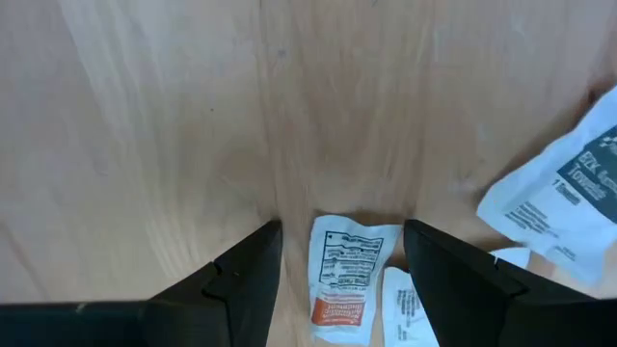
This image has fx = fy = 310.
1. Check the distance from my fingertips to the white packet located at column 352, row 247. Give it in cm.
Something like 0.7 cm.
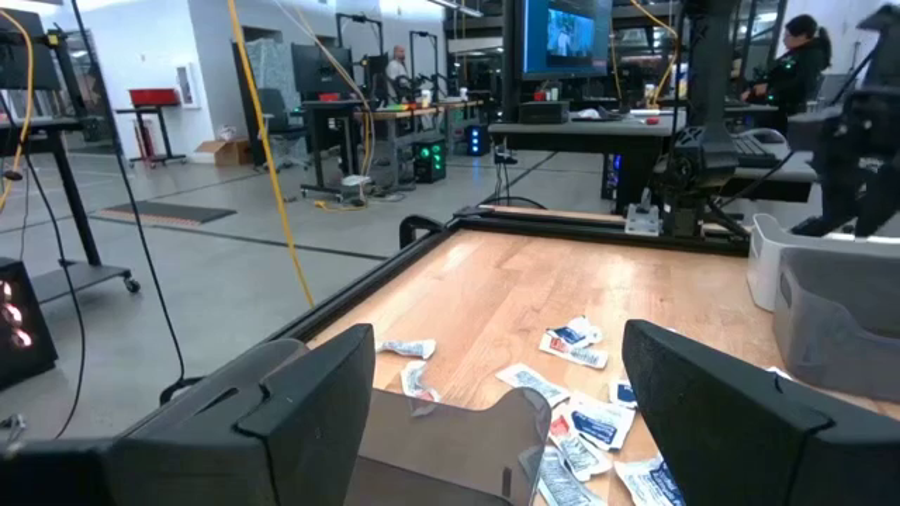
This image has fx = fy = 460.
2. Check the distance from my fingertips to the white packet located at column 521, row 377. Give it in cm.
Something like 30.4 cm.
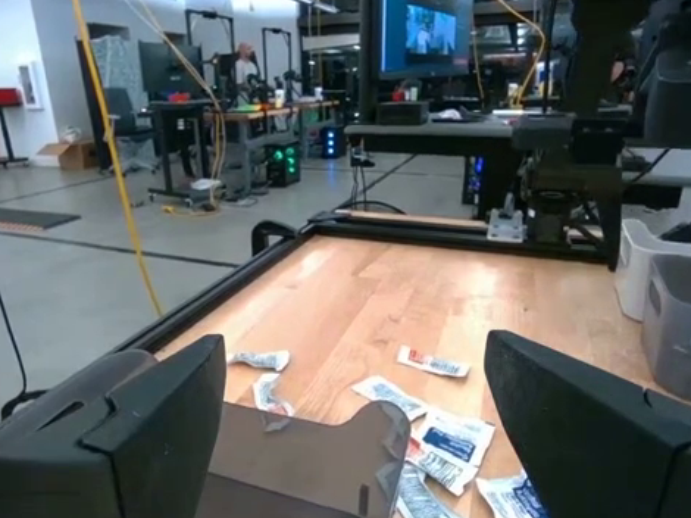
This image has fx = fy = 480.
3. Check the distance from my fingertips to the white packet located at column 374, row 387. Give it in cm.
Something like 30.7 cm.
